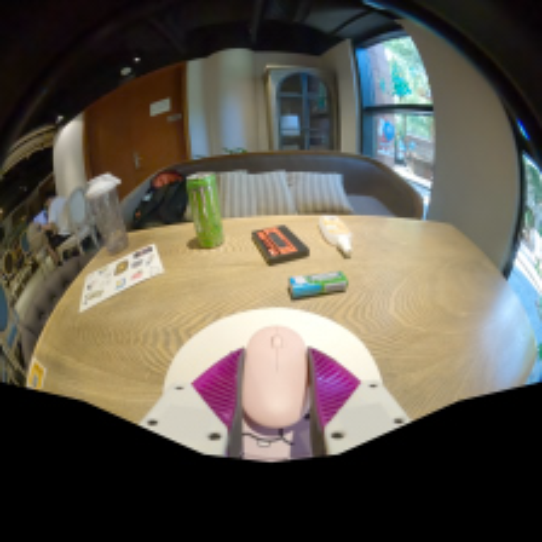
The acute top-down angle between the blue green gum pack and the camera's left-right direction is 8 degrees.
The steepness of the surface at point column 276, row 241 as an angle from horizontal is 0 degrees.
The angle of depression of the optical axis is 37 degrees.
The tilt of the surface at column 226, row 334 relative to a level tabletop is 1 degree.
